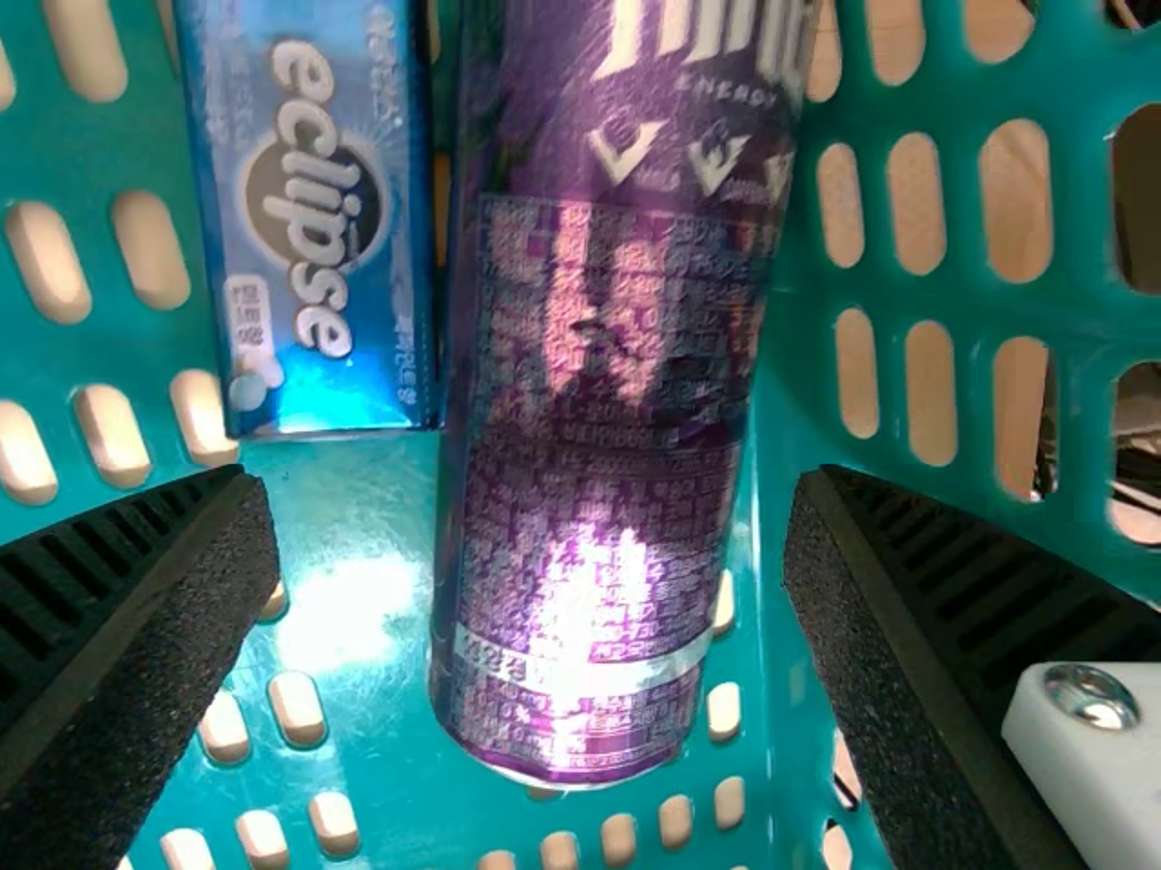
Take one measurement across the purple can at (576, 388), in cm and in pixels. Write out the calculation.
True size ≈ 5.1 cm
Endpoints: (450, 382), (749, 397)
Size in the image = √((749 − 450)² + (397 − 382)²) = 299 px
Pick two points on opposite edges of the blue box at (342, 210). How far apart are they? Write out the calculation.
True size ≈ 3.8 cm
Endpoints: (202, 221), (430, 204)
Size in the image = √((430 − 202)² + (221 − 204)²) = 229 px
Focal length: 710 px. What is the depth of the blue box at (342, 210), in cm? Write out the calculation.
Distance = focal length × true size / size in the image = 710 × 3.8 / 229 = 11.8 cm
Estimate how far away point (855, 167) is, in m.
0.13
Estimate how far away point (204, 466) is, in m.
0.15
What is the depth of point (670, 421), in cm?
11.0
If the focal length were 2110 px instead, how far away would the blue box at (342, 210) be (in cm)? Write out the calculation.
Distance = focal length × true size / size in the image = 2110 × 3.8 / 229 = 35.0 cm
